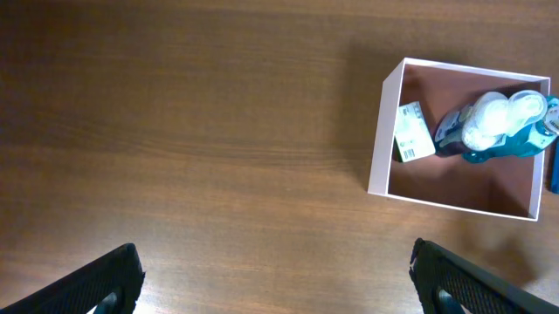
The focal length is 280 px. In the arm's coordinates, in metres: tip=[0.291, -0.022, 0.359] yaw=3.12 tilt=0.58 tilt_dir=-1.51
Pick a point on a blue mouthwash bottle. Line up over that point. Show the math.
Blue mouthwash bottle: pixel (528, 142)
Spot straight below the gripper: (291, 207)
Error right in the picture ~ 0.275 m
Error up in the picture ~ 0.083 m
Picture right, in the arm's axes = (cos(yaw), sin(yaw)) = (cos(3.12), sin(3.12)) = (-1.000, 0.022)
Picture up, in the arm's axes = (-sin(yaw), cos(yaw)) = (-0.022, -1.000)
Move = error right * picture right + error up * picture up = 0.275 * (-1.000, 0.022) + 0.083 * (-0.022, -1.000) = (-0.277, -0.077) m
New position = tip + move = (0.291, -0.022) + (-0.277, -0.077) = (0.014, -0.099) m
Length of the move = sqrt((-0.277)**2 + (-0.077)**2) = 0.288 m
Lined up to begin with (within 0.02 m)? 0.288 >= 0.02, so no
